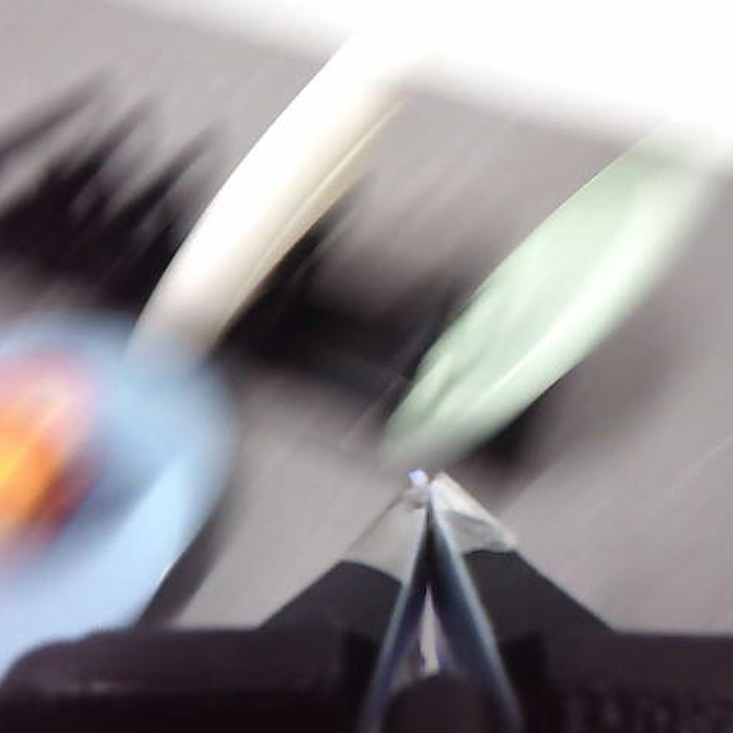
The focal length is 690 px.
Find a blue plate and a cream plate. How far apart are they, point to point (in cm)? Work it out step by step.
Blue plate: at (161, 443), depth ≈ 38.5 cm
Cream plate: at (258, 200), depth ≈ 31.5 cm
Gap in the image plane ≈ 13.9 cm
Depth gap = 38.5 - 31.5 = 7.0 cm
Distance = sqrt(gap in the image plane^2 + depth gap^2) = sqrt(13.9^2 + 7.0^2) = 15.6 cm
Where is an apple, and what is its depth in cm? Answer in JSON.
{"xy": [6, 443], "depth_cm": 30.7}
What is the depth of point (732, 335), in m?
0.526
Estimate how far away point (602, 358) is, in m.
0.493
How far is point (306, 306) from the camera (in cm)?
48.0
